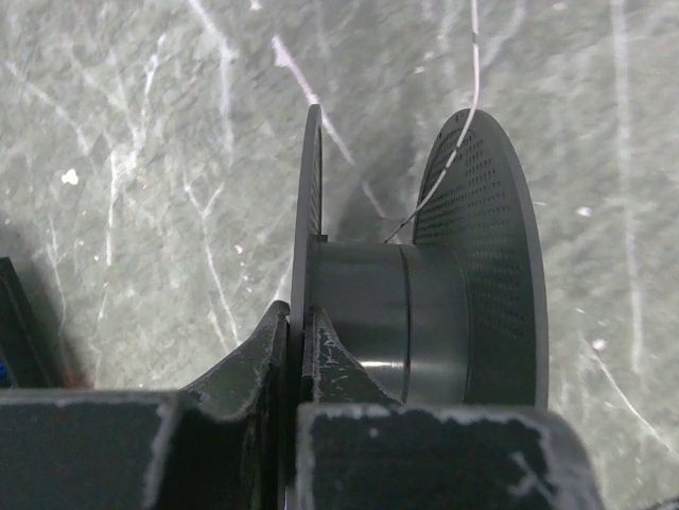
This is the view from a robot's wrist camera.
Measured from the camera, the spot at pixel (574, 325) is 33cm away.
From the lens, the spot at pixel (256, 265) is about 33cm away.
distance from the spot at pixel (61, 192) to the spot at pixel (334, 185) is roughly 20cm
